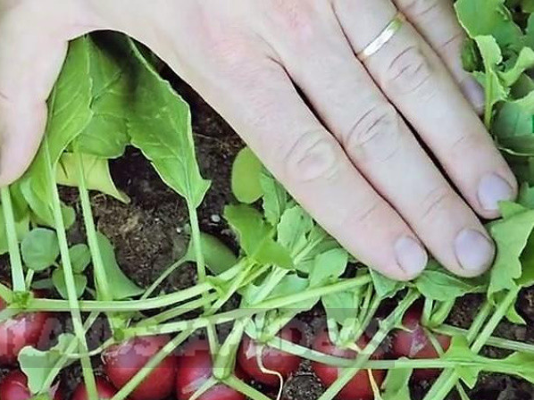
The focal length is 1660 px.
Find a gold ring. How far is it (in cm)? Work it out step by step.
Pixel: (383, 37)
Edge pixels: (361, 60), (404, 15)
Size in pixels = sqrt((404 - 361)^2 + (60 - 15)^2) = 62 px
Actual size: about 1.9 cm
Distance = focal length * actual size / size in pixels = 1660 * 1.9 / 62 = 50.9 cm
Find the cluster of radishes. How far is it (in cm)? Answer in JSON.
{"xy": [151, 388], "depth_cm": 53.7}
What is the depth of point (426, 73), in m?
0.495
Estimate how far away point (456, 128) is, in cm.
49.2
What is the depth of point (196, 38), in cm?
49.7
